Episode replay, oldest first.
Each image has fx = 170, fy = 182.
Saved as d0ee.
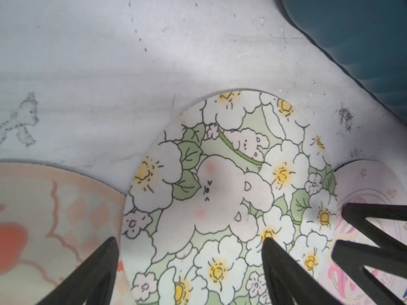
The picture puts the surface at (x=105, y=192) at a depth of 95 mm.
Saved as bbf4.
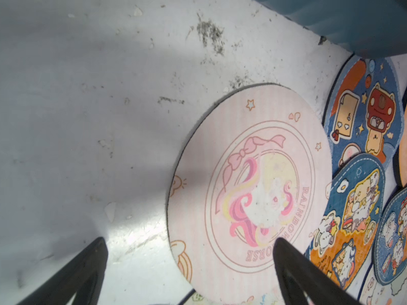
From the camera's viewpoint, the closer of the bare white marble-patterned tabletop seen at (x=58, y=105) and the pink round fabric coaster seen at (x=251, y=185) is the bare white marble-patterned tabletop.
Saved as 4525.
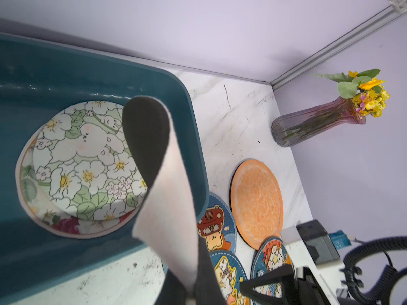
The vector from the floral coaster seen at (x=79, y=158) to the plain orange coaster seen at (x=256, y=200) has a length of 400 mm.
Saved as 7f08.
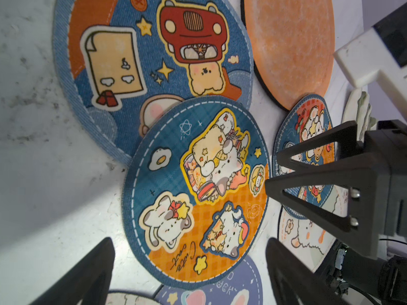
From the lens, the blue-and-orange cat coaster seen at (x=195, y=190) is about 169 mm away.
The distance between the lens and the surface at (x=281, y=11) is 220 mm.
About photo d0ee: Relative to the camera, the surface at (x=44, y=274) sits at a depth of 86 mm.
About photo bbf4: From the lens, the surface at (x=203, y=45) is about 109 mm away.
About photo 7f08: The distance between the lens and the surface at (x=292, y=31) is 235 mm.
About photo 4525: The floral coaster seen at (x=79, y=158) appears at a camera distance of 236 mm.
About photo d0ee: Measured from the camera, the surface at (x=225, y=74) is 118 mm away.
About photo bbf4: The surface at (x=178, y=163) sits 111 mm from the camera.
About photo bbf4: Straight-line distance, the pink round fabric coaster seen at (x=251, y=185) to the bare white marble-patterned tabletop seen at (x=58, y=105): 135 mm.
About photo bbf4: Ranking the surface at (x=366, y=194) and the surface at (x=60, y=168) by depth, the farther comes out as the surface at (x=366, y=194).
